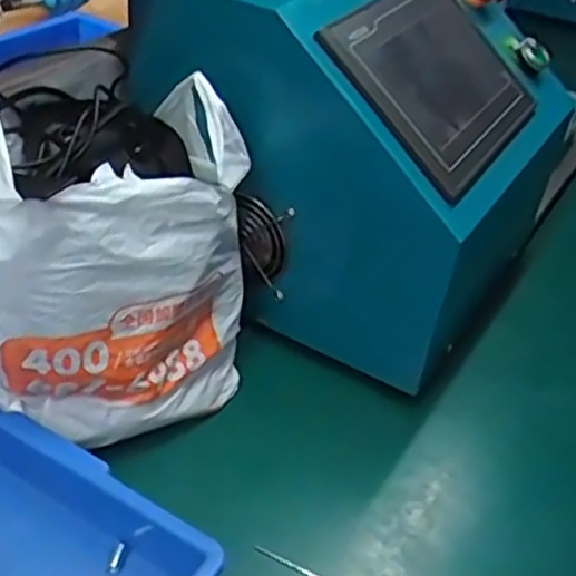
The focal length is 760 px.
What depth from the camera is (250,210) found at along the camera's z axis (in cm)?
60.9

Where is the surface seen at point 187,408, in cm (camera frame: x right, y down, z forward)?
(-7.6, 9.1, 57.1)

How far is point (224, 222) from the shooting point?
20.76 inches

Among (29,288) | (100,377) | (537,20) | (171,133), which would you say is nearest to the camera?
(29,288)

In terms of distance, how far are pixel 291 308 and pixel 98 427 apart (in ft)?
0.652

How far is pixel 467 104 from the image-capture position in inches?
23.30

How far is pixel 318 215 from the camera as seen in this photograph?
0.585 metres

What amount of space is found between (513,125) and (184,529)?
16.86 inches

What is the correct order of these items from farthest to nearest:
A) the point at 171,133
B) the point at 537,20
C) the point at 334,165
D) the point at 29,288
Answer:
the point at 537,20 → the point at 171,133 → the point at 334,165 → the point at 29,288

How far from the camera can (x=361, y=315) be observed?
2.020ft

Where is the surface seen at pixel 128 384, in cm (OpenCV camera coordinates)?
(-11.0, 6.7, 51.5)

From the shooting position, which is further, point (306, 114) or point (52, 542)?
point (306, 114)

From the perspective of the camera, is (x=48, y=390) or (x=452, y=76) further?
(x=452, y=76)

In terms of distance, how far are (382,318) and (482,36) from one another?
0.257 metres

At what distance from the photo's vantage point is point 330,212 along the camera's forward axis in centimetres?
57.7

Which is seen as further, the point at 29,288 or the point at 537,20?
the point at 537,20

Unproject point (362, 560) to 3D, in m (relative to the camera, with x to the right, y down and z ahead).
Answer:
(0.050, 0.184, 0.514)

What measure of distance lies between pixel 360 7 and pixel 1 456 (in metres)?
0.409

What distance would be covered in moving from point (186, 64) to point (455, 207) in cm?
22.2

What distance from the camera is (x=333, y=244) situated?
0.593 meters

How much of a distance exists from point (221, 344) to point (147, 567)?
17.7 centimetres

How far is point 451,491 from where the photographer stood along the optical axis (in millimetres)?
576

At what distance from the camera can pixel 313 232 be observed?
596 millimetres
